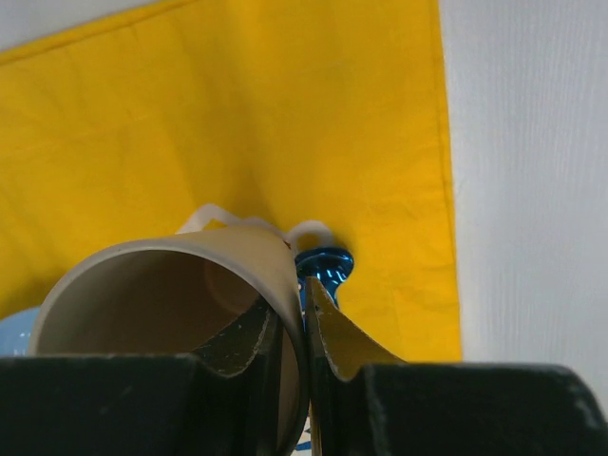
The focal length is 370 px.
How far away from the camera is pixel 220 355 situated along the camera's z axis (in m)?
0.074

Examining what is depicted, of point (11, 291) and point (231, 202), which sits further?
point (11, 291)

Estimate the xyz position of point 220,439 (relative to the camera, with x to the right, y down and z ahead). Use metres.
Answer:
(-0.011, 0.029, 0.051)

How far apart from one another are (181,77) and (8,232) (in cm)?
16.0

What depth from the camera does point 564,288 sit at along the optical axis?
0.274 m

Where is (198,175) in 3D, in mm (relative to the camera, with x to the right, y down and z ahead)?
(-63, -34, 223)

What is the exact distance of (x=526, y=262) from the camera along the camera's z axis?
26.1cm

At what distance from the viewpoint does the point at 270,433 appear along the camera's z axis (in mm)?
90

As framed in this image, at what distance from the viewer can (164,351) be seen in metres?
0.173

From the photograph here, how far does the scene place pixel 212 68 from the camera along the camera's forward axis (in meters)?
0.193

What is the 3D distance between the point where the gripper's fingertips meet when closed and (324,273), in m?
0.094

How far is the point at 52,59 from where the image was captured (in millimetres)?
189

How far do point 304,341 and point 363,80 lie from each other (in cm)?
14.5

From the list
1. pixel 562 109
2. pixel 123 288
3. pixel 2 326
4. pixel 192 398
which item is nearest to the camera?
pixel 192 398

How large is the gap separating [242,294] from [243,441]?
167 mm

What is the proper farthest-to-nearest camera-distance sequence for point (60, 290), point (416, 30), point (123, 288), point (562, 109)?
point (562, 109), point (416, 30), point (123, 288), point (60, 290)

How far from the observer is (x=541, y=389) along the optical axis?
1.27 inches

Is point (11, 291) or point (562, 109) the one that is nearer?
point (562, 109)

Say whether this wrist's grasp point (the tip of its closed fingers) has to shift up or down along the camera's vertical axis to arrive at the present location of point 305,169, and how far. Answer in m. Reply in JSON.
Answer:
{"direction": "up", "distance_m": 0.057}

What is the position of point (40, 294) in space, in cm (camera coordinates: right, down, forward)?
(-19.2, 4.6, 26.8)

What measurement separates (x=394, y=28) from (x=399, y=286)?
166 mm

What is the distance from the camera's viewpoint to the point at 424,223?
24.2 cm

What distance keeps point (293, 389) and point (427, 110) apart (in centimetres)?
16.2

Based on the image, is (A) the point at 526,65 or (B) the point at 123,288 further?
(A) the point at 526,65

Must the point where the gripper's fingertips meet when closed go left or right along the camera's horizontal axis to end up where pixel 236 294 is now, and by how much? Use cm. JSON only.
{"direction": "left", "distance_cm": 3.8}

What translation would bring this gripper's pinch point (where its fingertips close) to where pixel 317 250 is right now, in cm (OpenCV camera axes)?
(1.3, -0.8, 9.2)

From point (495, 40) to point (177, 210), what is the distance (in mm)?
203
